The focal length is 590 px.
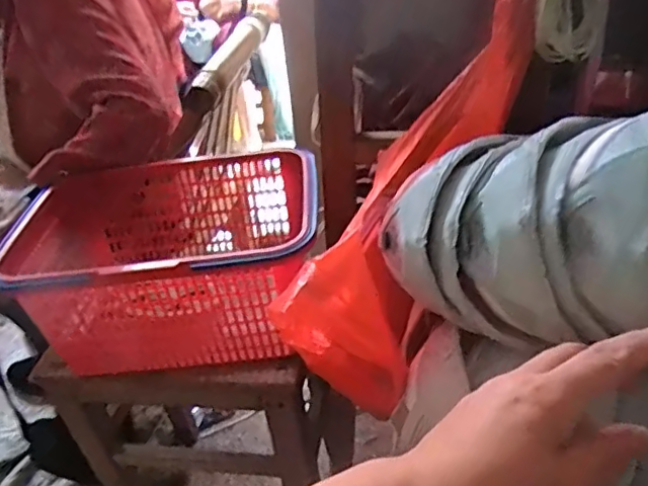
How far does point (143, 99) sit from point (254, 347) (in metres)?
0.373

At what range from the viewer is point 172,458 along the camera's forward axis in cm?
79.6

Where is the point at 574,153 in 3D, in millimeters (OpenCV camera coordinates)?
(153, -55, 366)

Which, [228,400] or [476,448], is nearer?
[476,448]

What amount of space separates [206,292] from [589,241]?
369mm

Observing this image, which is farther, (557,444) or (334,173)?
(334,173)

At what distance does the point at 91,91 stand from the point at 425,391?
60.1 centimetres

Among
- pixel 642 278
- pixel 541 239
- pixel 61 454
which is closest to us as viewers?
pixel 642 278

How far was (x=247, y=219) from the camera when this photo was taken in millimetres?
791

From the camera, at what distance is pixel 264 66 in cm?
225.7

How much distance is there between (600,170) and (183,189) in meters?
0.545

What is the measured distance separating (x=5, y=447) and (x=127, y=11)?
82.1cm

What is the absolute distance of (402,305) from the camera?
50.9 cm

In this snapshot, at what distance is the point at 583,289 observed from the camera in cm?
35.1

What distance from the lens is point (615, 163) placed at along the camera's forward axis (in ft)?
1.106

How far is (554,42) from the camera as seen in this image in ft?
1.378

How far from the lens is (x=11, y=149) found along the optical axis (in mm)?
1018

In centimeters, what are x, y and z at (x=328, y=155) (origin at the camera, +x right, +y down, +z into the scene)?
(0.5, -10.1, 67.6)

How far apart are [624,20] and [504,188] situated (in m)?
0.156

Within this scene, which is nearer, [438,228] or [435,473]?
[435,473]

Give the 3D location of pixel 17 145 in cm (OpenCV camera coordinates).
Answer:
(-53.3, -17.0, 100.6)

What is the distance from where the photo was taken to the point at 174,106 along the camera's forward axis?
108.7 cm

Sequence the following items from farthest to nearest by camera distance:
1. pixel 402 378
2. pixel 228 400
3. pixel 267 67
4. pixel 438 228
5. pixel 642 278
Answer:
pixel 267 67 → pixel 228 400 → pixel 402 378 → pixel 438 228 → pixel 642 278
